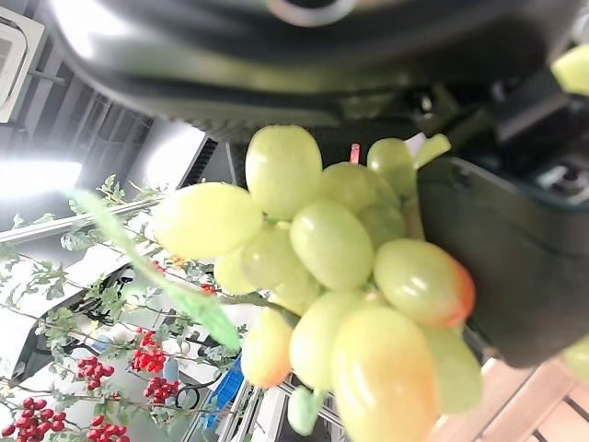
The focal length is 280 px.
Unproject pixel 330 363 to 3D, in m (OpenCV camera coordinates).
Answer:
(0.006, 0.033, 0.070)

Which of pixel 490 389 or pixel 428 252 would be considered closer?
pixel 428 252

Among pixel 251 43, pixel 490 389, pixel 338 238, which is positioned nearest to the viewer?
pixel 251 43

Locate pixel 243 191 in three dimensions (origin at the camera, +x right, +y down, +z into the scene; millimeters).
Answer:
(-19, -12, 79)

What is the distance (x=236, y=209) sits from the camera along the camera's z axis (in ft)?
0.25

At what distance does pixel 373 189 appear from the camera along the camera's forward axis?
0.274 feet

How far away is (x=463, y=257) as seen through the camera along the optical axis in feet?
0.21

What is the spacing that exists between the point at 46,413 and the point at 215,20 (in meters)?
1.00

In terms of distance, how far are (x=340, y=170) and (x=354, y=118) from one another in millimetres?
22

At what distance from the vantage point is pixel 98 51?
47mm

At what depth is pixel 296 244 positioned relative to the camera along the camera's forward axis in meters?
0.07

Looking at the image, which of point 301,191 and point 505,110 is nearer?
point 505,110

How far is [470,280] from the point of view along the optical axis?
0.214 feet

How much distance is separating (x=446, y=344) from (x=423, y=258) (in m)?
0.02

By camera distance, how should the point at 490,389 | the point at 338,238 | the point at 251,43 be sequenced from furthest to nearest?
the point at 490,389 > the point at 338,238 > the point at 251,43

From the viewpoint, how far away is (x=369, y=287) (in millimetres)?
73

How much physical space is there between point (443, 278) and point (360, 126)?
4.1cm

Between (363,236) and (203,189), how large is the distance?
0.04 m

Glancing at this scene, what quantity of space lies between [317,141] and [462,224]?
42mm

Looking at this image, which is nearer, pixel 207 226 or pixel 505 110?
pixel 505 110

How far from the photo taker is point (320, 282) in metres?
0.08

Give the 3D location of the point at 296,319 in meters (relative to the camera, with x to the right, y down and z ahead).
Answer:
(-0.004, 0.028, 0.088)

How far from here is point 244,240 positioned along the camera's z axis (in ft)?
0.26
